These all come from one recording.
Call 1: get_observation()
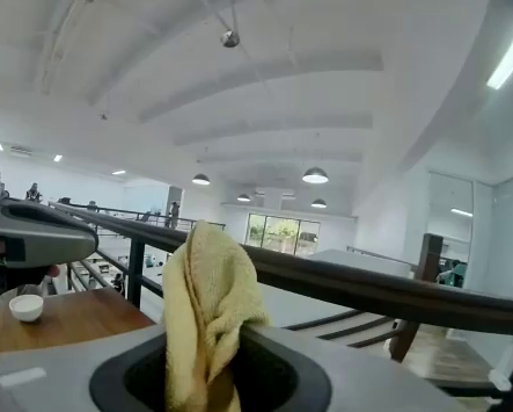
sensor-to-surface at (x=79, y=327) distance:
0.2m
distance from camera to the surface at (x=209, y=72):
2.8m
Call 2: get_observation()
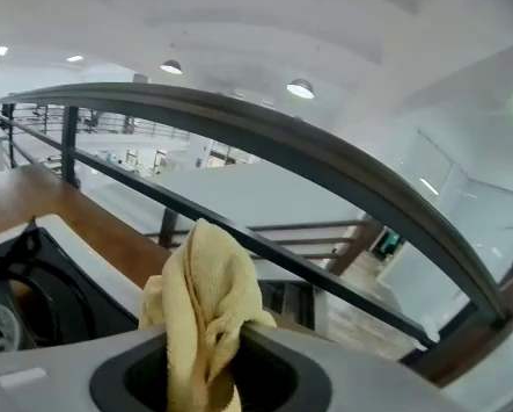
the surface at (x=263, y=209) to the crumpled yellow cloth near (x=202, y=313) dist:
1.8m
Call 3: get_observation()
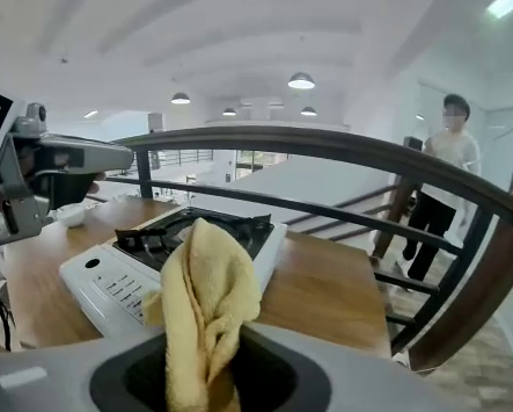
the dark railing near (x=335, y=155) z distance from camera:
0.5m
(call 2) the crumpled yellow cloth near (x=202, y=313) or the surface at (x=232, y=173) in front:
The crumpled yellow cloth near (x=202, y=313)
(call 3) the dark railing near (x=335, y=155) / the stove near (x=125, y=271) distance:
0.6m
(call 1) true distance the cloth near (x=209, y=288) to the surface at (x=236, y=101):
4.1m
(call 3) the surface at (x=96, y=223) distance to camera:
0.4m
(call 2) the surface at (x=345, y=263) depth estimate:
1.7m
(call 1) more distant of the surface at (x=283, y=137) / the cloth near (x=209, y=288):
The surface at (x=283, y=137)
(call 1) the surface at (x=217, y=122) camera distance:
4.2m
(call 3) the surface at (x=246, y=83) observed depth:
5.0m
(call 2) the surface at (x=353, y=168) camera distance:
0.3m
